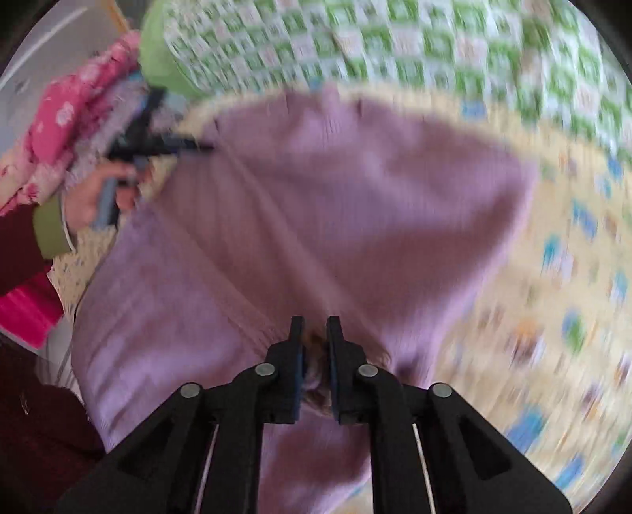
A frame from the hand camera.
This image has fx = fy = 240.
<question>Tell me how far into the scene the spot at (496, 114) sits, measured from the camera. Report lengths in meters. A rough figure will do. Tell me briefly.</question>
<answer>Looking through the camera, the spot at (496, 114) is about 0.17 m away.</answer>
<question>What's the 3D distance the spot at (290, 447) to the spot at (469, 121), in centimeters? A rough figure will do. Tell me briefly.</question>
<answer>distance from the spot at (290, 447) to the spot at (469, 121) is roughly 31 cm</answer>
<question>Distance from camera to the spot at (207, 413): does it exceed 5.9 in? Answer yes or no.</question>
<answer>No</answer>
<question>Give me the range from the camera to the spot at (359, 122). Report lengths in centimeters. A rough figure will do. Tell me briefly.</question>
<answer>The spot at (359, 122) lies at roughly 21 cm from the camera.</answer>
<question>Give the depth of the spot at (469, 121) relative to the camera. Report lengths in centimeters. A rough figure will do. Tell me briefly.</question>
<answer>Measured from the camera, the spot at (469, 121) is 18 cm away.</answer>
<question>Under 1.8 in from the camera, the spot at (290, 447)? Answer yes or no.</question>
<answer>No</answer>
